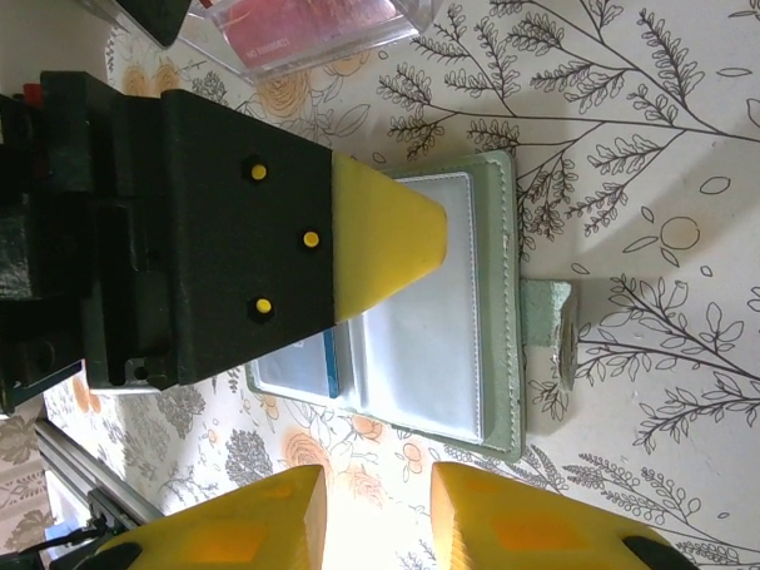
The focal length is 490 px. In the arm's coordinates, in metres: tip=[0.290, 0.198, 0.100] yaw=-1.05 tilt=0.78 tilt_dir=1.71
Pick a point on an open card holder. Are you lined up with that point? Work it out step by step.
Open card holder: pixel (470, 313)
Spot straight below the gripper: (559, 372)
Gap right in the image ≈ -0.029 m
Gap up in the image ≈ 0.017 m
Image right, in the arm's axes = (cos(yaw), sin(yaw)) = (cos(-1.05), sin(-1.05)) = (0.498, -0.867)
Image up, in the arm's axes = (-sin(yaw), cos(yaw)) = (0.867, 0.498)
Move = gap right · image right + gap up · image up = -0.029 · (0.498, -0.867) + 0.017 · (0.867, 0.498) = (0.000, 0.034) m
New position = tip + move = (0.290, 0.198) + (0.000, 0.034) = (0.290, 0.232) m
Length of the move = √(0.000² + 0.034²) = 0.034 m
Lined up (within 0.02 m)? 0.034 ≥ 0.02, so no
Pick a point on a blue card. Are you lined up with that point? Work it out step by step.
Blue card: pixel (326, 370)
Spot straight below the gripper: (559, 372)
Gap right in the image ≈ -0.099 m
Gap up in the image ≈ -0.016 m
Image right, in the arm's axes = (cos(yaw), sin(yaw)) = (cos(-1.05), sin(-1.05)) = (0.498, -0.867)
Image up, in the arm's axes = (-sin(yaw), cos(yaw)) = (0.867, 0.498)
Move = gap right · image right + gap up · image up = -0.099 · (0.498, -0.867) + (-0.016) · (0.867, 0.498) = (-0.063, 0.078) m
New position = tip + move = (0.290, 0.198) + (-0.063, 0.078) = (0.227, 0.276) m
Length of the move = √((-0.063)² + 0.078²) = 0.100 m
Lined up (within 0.02 m)? 0.100 ≥ 0.02, so no
